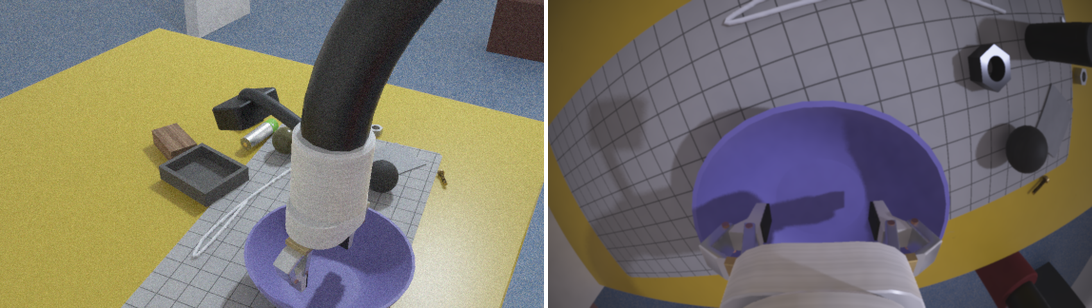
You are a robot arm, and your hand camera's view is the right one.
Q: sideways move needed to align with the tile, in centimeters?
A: right: 25.1
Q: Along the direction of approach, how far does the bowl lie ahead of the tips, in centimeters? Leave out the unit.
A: 2.6
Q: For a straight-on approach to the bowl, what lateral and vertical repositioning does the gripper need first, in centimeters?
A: right: 0.1, up: 1.5
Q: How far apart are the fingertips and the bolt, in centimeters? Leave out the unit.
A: 26.3
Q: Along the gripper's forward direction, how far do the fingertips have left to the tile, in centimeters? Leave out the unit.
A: 2.9
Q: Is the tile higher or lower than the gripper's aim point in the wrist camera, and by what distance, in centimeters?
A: up: 7.0
